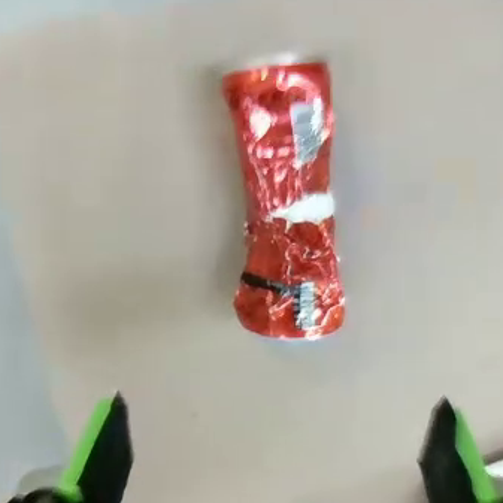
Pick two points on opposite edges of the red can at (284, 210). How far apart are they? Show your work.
Physical size ≈ 12.8 cm
Endpoints: (276, 59), (291, 337)
Apparent size = √((291 - 276)² + (337 - 59)²) = 278 px
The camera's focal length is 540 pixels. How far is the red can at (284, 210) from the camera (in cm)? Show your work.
Depth = focal length × physical size / apparent size = 540 × 12.8 / 278 = 24.9 cm
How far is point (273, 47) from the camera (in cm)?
25.3
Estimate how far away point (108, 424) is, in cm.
12.8
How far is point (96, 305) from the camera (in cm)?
26.0
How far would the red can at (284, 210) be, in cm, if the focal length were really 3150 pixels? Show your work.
Depth = focal length × physical size / apparent size = 3150 × 12.8 / 278 = 145.0 cm
